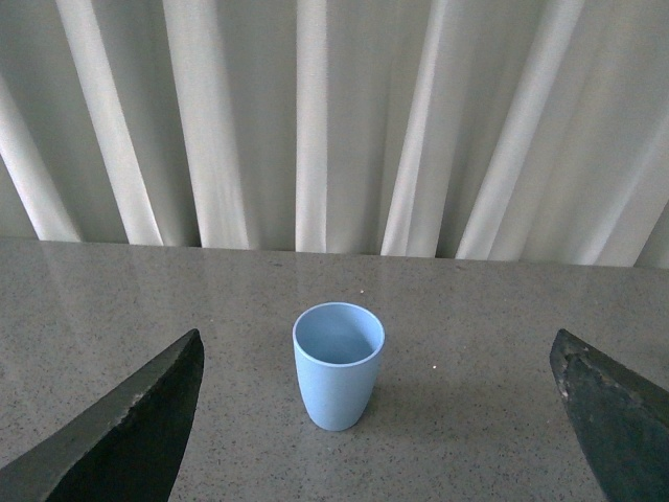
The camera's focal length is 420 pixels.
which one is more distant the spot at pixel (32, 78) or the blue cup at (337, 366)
The spot at pixel (32, 78).

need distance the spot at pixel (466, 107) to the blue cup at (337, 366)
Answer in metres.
0.385m.

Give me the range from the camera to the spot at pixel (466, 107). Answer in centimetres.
53.0cm.

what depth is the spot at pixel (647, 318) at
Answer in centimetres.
53.6cm.

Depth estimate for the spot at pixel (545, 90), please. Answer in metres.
0.484m.

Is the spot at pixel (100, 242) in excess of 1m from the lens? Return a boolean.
False

